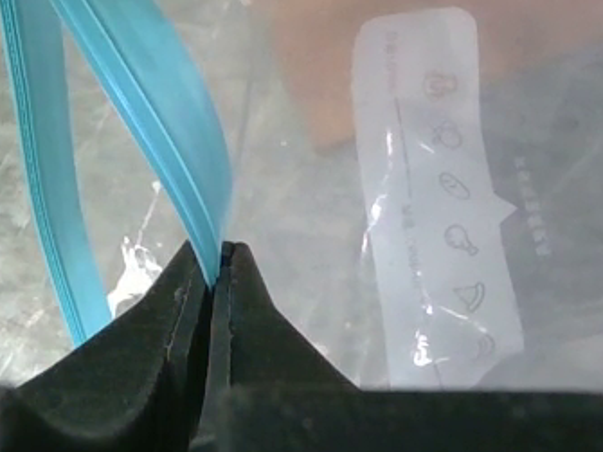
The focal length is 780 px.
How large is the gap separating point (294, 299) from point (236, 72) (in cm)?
9.4

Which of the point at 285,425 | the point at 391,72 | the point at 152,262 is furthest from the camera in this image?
the point at 152,262

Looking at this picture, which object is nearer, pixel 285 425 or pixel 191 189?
pixel 285 425

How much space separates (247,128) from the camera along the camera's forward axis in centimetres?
31.4

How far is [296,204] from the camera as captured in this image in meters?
0.311

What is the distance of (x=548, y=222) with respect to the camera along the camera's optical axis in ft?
0.967

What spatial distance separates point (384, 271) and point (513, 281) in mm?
47

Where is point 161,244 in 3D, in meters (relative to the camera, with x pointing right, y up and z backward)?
(-0.058, -0.007, -0.321)

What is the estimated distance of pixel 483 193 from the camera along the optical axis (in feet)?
0.980

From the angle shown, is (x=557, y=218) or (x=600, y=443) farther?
(x=557, y=218)

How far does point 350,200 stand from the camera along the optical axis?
307mm

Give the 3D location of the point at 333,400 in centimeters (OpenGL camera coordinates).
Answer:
(0.1, -0.7, -3.4)

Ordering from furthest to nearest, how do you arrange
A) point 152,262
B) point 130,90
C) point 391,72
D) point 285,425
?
1. point 152,262
2. point 391,72
3. point 130,90
4. point 285,425

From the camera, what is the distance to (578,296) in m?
0.293

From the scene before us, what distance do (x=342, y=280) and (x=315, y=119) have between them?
63 millimetres

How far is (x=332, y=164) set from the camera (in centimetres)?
30.8

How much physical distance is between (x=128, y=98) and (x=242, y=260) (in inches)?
1.32

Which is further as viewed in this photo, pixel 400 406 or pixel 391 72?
pixel 391 72

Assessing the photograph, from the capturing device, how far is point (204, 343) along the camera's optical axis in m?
0.099

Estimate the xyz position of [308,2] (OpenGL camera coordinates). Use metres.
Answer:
(0.002, 0.087, -0.298)

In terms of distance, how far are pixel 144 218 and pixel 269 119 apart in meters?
0.066

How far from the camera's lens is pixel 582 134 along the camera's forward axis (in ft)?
0.959
